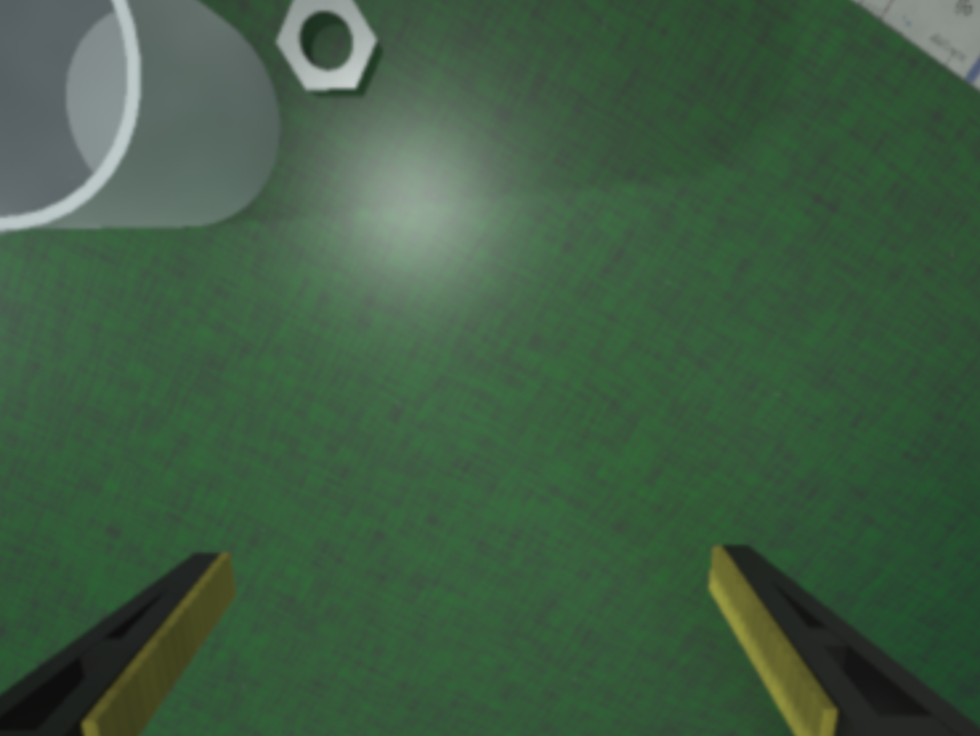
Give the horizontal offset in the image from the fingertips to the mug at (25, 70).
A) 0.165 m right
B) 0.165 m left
B

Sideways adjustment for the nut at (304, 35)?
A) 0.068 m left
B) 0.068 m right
A

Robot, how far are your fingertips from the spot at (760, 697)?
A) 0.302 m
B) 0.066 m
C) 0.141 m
A

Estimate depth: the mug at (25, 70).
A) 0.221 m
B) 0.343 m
A

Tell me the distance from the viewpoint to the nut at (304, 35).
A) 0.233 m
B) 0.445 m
A

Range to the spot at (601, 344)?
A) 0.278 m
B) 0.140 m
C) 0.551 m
A

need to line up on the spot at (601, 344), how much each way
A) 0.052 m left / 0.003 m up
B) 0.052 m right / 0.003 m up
B

